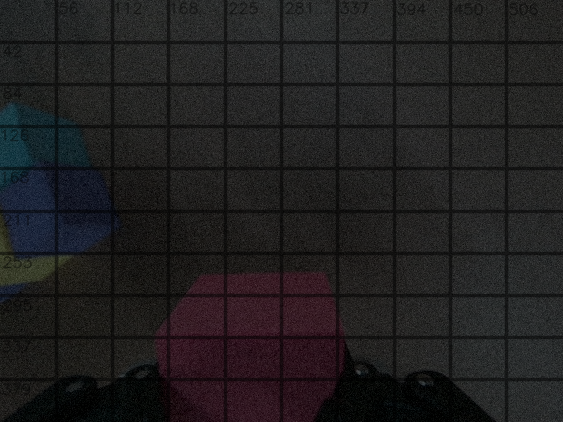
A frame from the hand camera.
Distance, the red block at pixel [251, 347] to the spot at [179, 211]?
Approximately 209 mm.
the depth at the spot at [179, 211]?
Approximately 295 mm.
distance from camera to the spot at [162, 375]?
Approximately 111 mm.
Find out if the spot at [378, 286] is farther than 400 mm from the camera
No.
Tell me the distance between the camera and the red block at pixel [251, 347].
Approximately 107 mm.
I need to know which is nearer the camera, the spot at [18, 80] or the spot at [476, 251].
The spot at [476, 251].
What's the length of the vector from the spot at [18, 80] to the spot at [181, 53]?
Approximately 219 mm.
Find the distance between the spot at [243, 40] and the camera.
Approximately 283 mm.
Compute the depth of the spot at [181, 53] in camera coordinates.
Approximately 304 mm.
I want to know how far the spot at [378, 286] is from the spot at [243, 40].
Approximately 224 mm.
